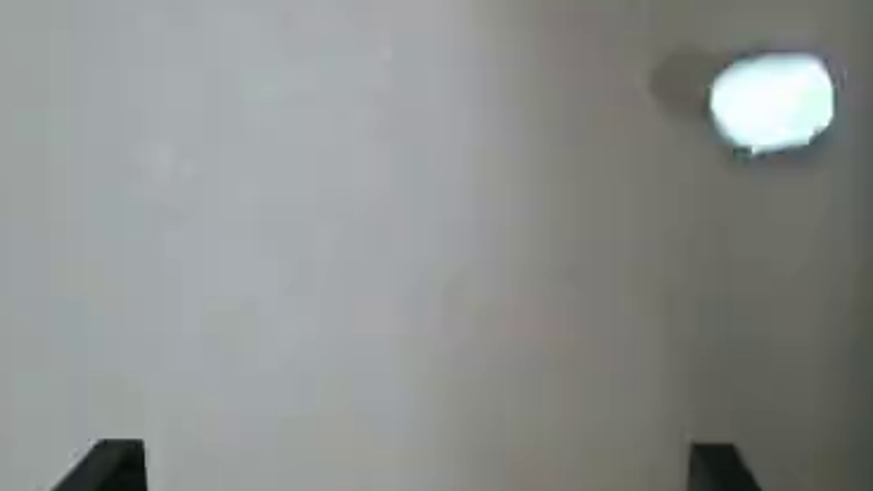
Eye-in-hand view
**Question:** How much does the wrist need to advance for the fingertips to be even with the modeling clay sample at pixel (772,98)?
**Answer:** 233 mm ahead.

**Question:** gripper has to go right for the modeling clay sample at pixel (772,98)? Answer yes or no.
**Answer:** yes

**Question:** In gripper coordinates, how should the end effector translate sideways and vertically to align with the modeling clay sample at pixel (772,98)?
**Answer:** Go 128 mm right and 46 mm up.

